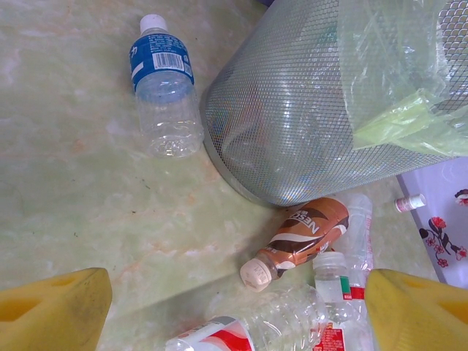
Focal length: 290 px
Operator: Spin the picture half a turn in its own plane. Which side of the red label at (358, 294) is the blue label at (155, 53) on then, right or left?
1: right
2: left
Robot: 1
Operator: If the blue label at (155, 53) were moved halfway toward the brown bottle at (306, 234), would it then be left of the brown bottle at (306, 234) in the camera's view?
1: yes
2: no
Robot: 1
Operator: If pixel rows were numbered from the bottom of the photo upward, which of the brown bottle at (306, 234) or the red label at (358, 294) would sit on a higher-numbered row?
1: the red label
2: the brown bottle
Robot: 2
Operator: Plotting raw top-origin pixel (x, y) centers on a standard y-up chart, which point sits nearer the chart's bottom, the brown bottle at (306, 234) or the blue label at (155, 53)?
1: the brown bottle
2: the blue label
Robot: 2
